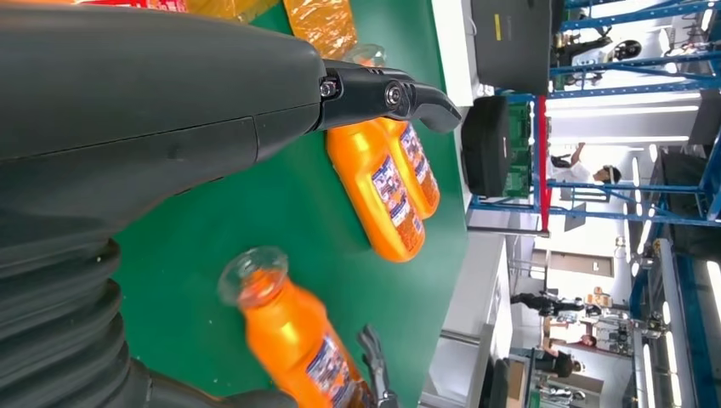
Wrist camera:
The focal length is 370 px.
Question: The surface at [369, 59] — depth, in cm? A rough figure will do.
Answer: 45

